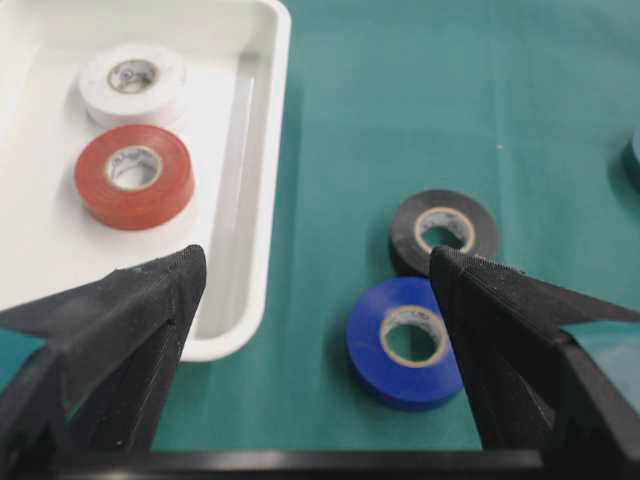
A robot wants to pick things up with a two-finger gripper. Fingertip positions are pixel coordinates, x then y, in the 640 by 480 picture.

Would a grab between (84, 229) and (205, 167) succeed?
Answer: Yes

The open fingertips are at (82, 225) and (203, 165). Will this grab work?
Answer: Yes

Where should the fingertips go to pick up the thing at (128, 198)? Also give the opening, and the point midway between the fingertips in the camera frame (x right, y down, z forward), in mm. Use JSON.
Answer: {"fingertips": [[70, 202], [202, 163]], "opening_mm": 90, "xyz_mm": [-116, -36, 428]}

